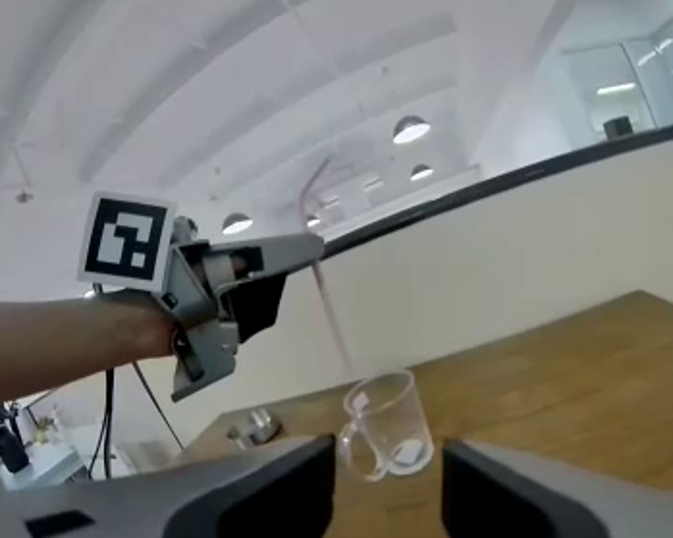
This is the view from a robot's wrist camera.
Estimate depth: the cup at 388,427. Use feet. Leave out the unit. 0.9
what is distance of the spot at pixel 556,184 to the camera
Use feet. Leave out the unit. 1.3
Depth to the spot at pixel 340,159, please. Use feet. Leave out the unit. 17.3
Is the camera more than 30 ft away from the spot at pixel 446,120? no
